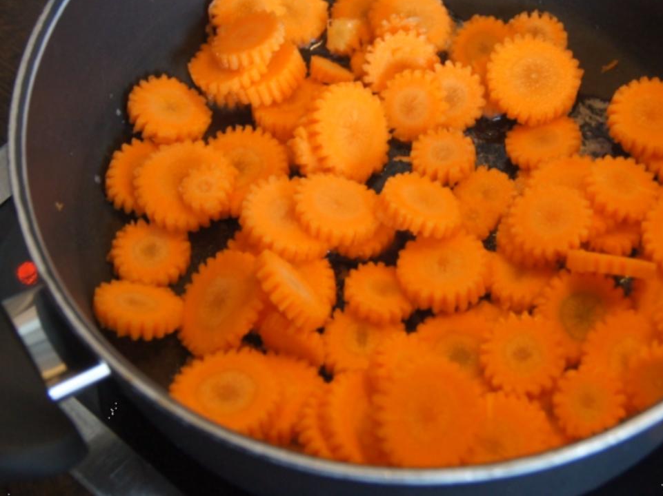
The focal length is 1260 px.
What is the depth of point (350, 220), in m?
0.399
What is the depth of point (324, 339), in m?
0.385
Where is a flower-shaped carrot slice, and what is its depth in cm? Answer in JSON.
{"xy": [229, 389], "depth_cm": 36.4}
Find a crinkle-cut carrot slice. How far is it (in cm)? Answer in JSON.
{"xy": [428, 413], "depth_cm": 35.1}
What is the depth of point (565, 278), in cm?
39.5
